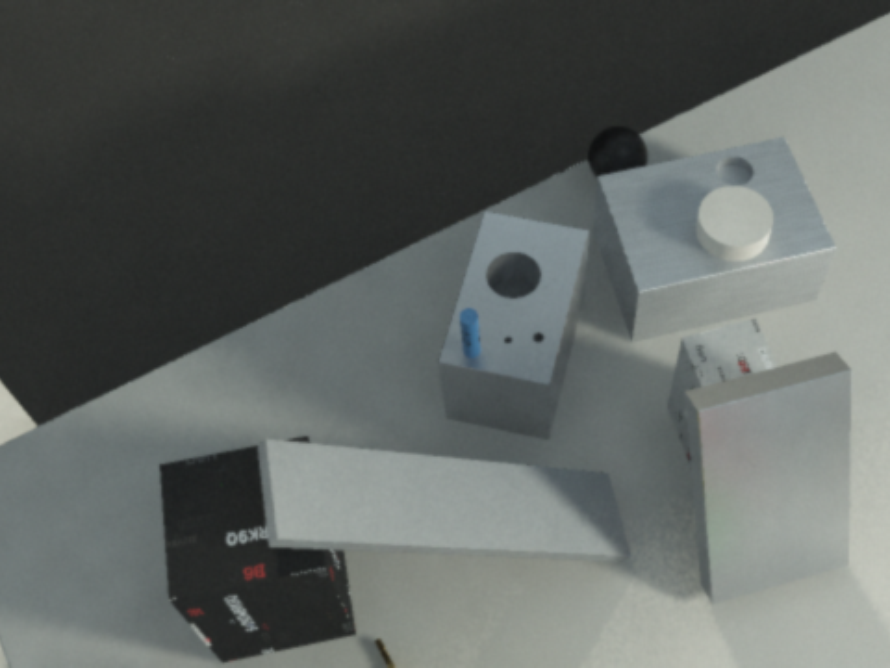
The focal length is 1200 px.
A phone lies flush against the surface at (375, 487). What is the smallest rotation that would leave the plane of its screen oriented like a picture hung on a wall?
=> Around 54 deg
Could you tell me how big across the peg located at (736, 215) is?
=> Around 4 centimetres
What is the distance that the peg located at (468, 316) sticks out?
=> Around 4 centimetres
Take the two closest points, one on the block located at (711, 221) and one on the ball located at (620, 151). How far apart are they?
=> Around 2 centimetres
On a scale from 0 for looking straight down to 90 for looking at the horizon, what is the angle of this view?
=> Around 30 deg
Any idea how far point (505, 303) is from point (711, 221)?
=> Around 13 centimetres
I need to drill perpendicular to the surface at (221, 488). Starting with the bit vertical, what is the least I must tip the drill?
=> Around 0 deg
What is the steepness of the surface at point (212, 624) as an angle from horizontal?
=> Around 90 deg
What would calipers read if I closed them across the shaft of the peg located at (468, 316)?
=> Around 1 centimetre
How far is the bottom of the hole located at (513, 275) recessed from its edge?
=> Around 3 centimetres
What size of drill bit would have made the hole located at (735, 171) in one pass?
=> Around 2 centimetres
